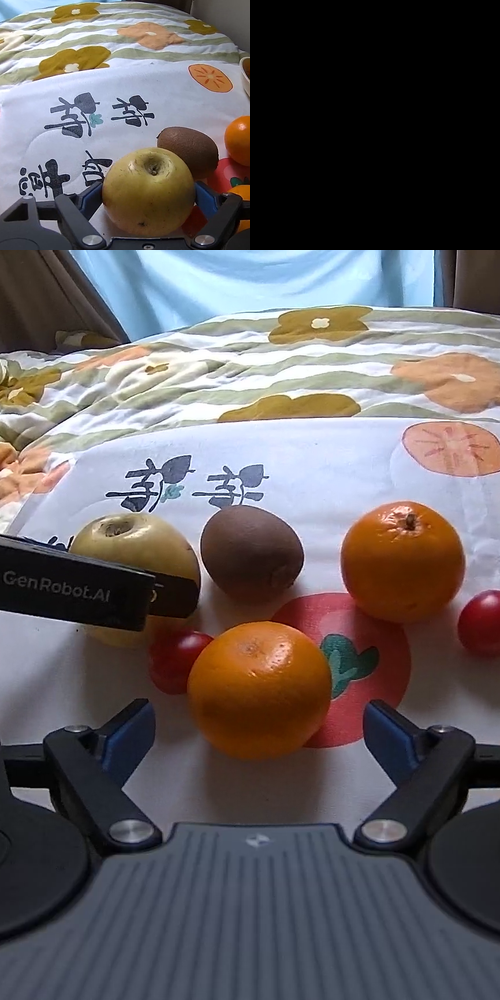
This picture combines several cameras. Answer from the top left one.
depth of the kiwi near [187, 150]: 166 millimeters
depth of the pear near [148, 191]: 106 millimeters
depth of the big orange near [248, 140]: 169 millimeters
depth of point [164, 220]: 104 millimeters
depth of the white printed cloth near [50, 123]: 211 millimeters
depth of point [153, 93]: 257 millimeters
